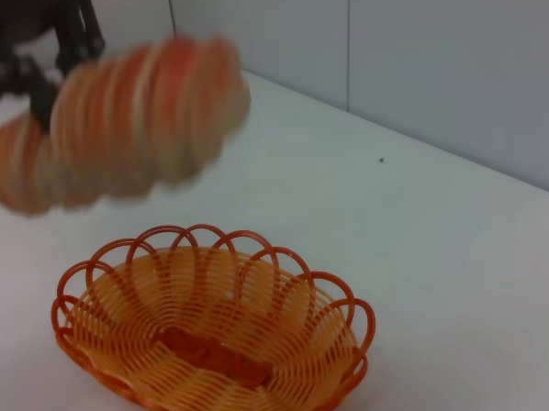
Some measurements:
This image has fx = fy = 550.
Looking at this photo, would you say the grey wall seen at (444, 53) is nearer to the camera than the basket seen at (207, 302)? Return JSON. -> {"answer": false}
Looking at this photo, would you say the surface at (472, 141) is nearer to the camera than the surface at (207, 249)? Return JSON. -> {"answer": false}
Looking at this photo, would you say the surface at (532, 362) is nearer to the camera than the surface at (225, 211)? Return JSON. -> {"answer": true}
Looking at this photo, would you say the surface at (226, 353) is nearer to the camera than the surface at (519, 116)? Return JSON. -> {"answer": true}
Could you estimate how far the surface at (281, 222) is from the camera, in centimeters? Return JSON. -> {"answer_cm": 43.9}
Based on this photo, what's the distance between the basket seen at (207, 302) and the grey wall seen at (444, 53), in centimeters? Return JSON. -> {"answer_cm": 31.0}
How far is the surface at (472, 141) to the surface at (532, 362), in centimeters? Return JSON. -> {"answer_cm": 24.8}
